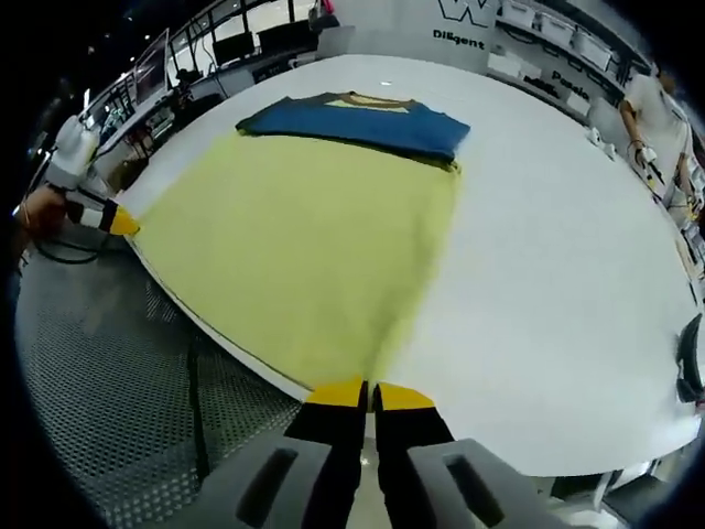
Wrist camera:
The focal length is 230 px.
[request] I'd like the distance from the camera to the spot at 452,366. Report lengths in metres. Reply in plain English.
[reply] That's 0.14 m.
[request] The spot at 384,355 and the spot at 356,343: distance? Report lengths in metres. Reply in plain English.
[reply] My estimate is 0.02 m.
[request] What's the camera's distance to the spot at 356,343? Report lengths in metres. Reply in plain English.
[reply] Somewhere near 0.14 m.
[request] Distance between the spot at 273,355 and the spot at 179,308 please
Report lengths in metres. Reply in plain English.
[reply] roughly 0.11 m
[request] Depth reading at the spot at 179,308? Report lengths in metres. Reply in plain English.
[reply] Its depth is about 0.16 m.
[request] Could you tell me how far apart the spot at 205,225 and the spot at 230,126 really are? Report lengths in metres. Reply in plain English.
[reply] 0.29 m
[request] What's the distance from my viewpoint to the spot at 384,355? Report lengths in metres. Reply in plain English.
[reply] 0.14 m, roughly.
